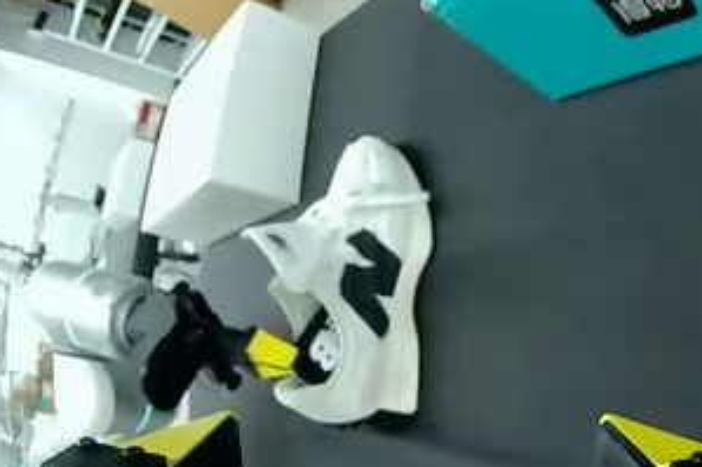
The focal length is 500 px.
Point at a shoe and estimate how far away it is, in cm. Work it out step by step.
Location: (348, 259)
Endpoints: (270, 292), (421, 270)
Size in pixels = √((421 − 270)² + (292 − 270)²) = 153 px
Physical size ≈ 14.5 cm
Depth = focal length × physical size / size in pixels = 500 × 14.5 / 153 = 47.4 cm
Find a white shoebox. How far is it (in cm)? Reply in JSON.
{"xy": [226, 165], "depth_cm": 60.6}
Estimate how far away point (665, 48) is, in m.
0.306
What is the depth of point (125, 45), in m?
4.098
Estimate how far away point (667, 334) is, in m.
0.299
